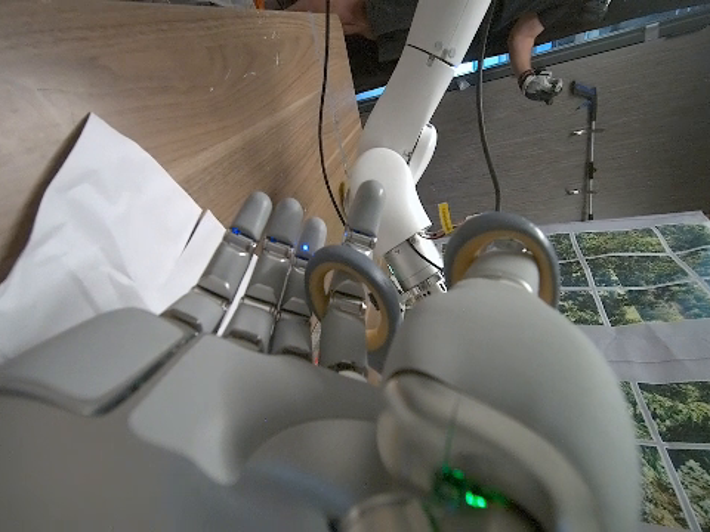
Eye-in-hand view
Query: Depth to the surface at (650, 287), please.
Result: Looks like 804mm.
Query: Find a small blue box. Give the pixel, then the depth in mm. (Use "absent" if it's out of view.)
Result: absent
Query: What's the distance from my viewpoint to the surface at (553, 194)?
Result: Depth: 1937mm.
